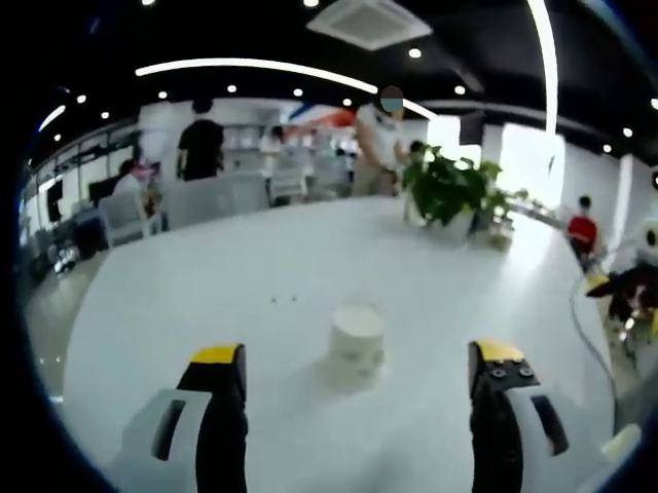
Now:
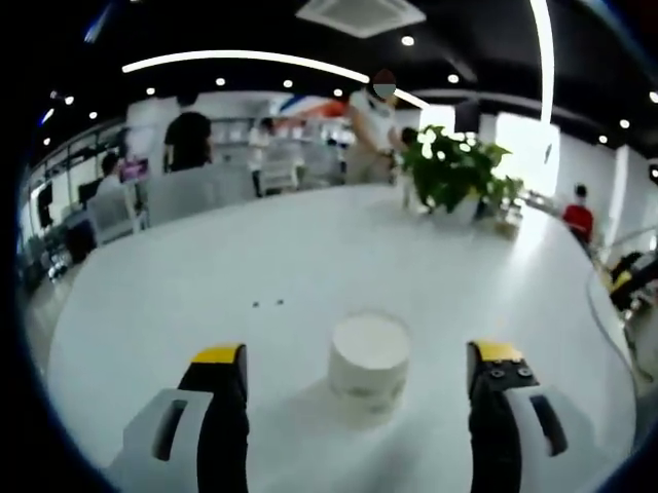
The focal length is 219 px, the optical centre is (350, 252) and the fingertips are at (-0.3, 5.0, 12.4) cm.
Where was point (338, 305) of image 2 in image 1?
[341, 303]
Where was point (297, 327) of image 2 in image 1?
[302, 321]
